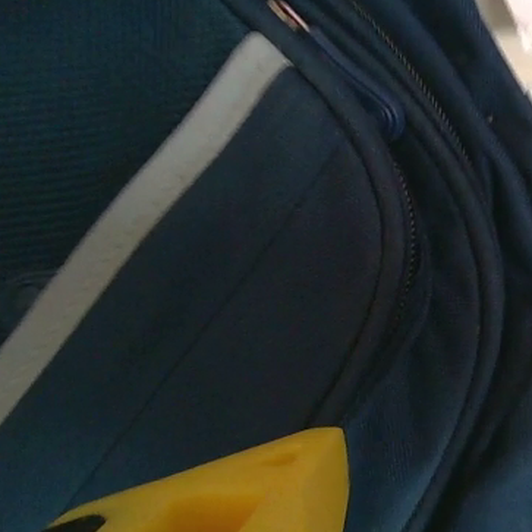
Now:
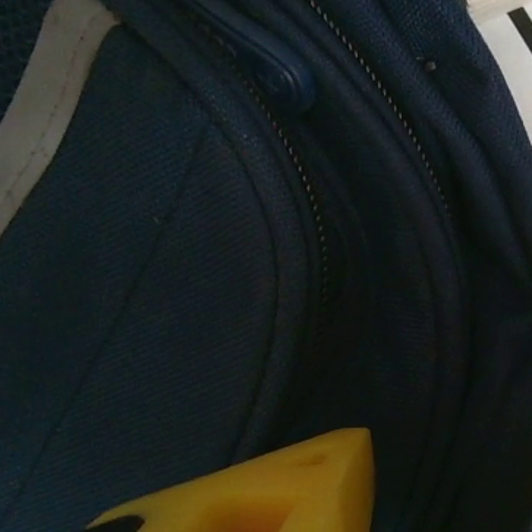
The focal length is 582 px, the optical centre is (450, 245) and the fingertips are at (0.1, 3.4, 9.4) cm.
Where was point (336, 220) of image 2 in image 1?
[417, 220]
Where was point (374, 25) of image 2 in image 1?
[453, 87]
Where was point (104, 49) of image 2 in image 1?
[275, 81]
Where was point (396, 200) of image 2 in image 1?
[461, 211]
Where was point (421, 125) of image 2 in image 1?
[479, 157]
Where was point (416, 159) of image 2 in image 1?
[474, 181]
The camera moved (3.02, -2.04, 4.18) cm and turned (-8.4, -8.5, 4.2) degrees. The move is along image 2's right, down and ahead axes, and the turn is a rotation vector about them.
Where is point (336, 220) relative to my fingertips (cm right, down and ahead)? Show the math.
Same point in image 1: (417, 220)
Lens distortion: small
Corrected for the turn = (417, 220) rotated by (8.4, 8.5, -4.2) degrees = (499, 132)
Parallax in x = 499 - 336 = 163 px
Pixels from centre = 499 - 450 = 49 px
Depth = (focal length * move right - pixels from centre * move ahead) / parallax = (582 * 3.02 - 49 * 4.18) / 163 = (1757.64 - 204.82) / 163 = 1552.82 / 163 = 9.5 cm
Right of the camera = (x - centre x) * depth / focal length = (336 - 450) * 9.5 / 582 = -1.9 cm
Down from the camera = (y - centre y) * depth / focal length = (220 - 245) * 9.5 / 582 = -0.4 cm
From the fingertips = (right, down, depth) - fingertips = (-1.9, -0.4, 9.5) - (0.1, 3.4, 9.4) = (-2.0, -3.8, 0.1) cm
Between the fingers? no
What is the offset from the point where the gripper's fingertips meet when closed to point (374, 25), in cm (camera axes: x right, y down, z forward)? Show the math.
Same point in image 1: (453, 87)
Lens distortion: small
Corrected for the turn = (453, 87) rotated by (8.4, 8.5, -4.2) degrees = (527, -15)
Parallax in x = 527 - 374 = 153 px
Pixels from centre = 527 - 450 = 77 px
Depth = (focal length * move right - pixels from centre * move ahead) / parallax = (582 * 3.02 - 77 * 4.18) / 153 = (1757.64 - 321.86) / 153 = 1435.78 / 153 = 9.4 cm
Right of the camera = (x - centre x) * depth / focal length = (374 - 450) * 9.4 / 582 = -1.2 cm
Down from the camera = (y - centre y) * depth / focal length = (25 - 245) * 9.4 / 582 = -3.6 cm
From the fingertips = (right, down, depth) - fingertips = (-1.2, -3.6, 9.4) - (0.1, 3.4, 9.4) = (-1.3, -7.0, 0.0) cm
Between the fingers? no
